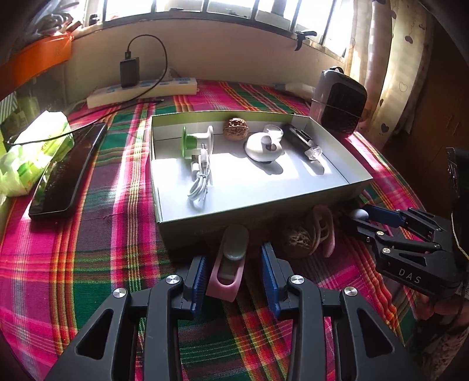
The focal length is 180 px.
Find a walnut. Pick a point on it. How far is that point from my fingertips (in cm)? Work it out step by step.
Where the fingertips would meet: pixel (233, 246), depth ≈ 13.1 cm
Walnut: pixel (235, 130), depth ≈ 20.5 cm
Forward = object depth - fingertip depth = 20.5 - 13.1 = 7.4 cm
Right of the fingertips ≈ 0.1 cm
Down from the fingertips ≈ -11.7 cm
Distance = √(forward² + right² + down²) = √(7.4² + 0.1² + (-11.7)²) = 13.8 cm
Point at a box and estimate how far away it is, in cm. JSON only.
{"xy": [248, 192], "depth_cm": 17.0}
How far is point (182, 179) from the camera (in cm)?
16.5
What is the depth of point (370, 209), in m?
0.169
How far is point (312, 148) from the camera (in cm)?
21.6
